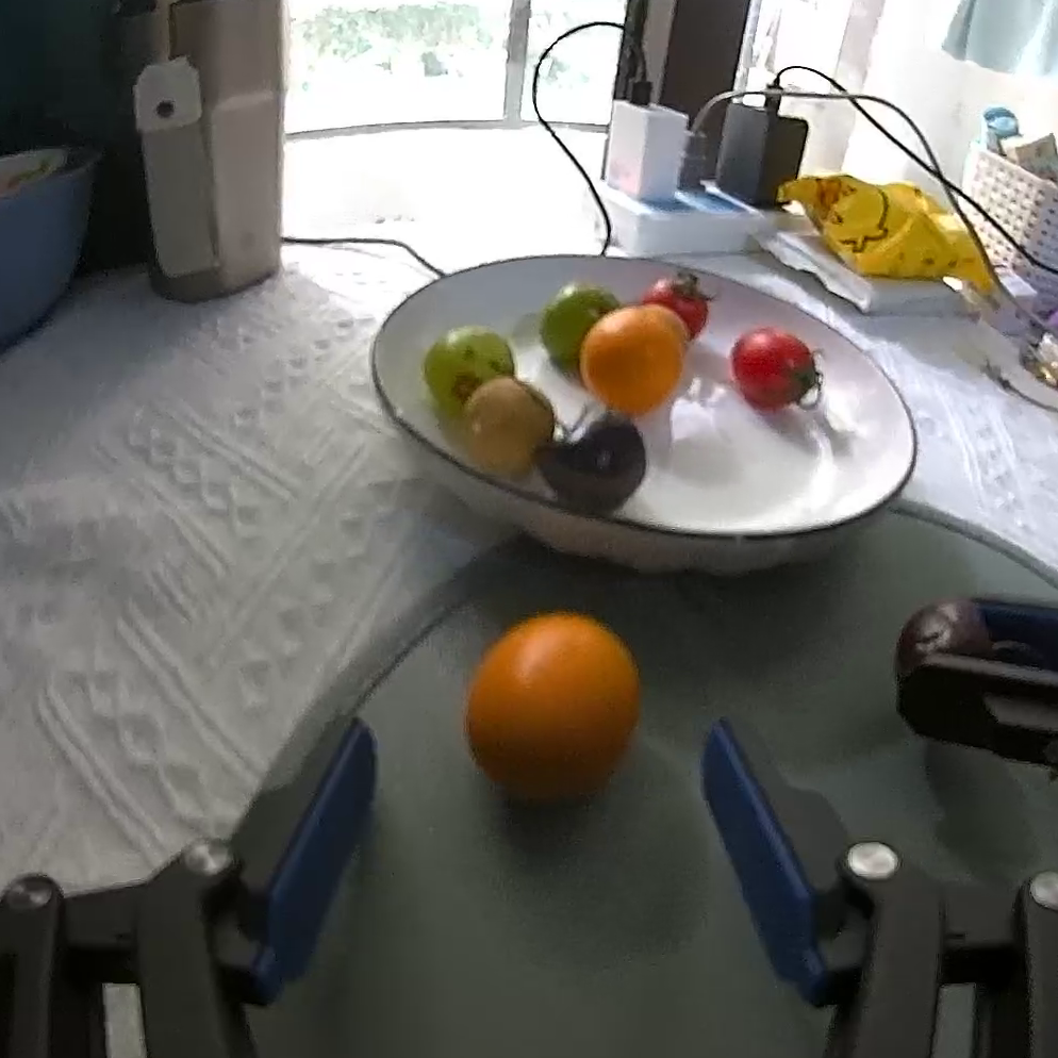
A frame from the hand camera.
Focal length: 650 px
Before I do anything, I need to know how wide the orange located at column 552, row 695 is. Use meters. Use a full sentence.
The orange located at column 552, row 695 is roughly 0.03 m across.
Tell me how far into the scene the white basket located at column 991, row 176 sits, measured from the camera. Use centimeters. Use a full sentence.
Measured from the camera, the white basket located at column 991, row 176 is 33 cm away.
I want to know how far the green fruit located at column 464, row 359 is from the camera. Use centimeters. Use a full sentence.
The camera is separated from the green fruit located at column 464, row 359 by 19 cm.
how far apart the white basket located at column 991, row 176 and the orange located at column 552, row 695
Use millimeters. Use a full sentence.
The straight-line distance between the white basket located at column 991, row 176 and the orange located at column 552, row 695 is 511 mm.
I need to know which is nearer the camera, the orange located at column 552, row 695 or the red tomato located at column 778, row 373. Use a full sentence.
In the comparison between the orange located at column 552, row 695 and the red tomato located at column 778, row 373, the closer to the camera is the orange.
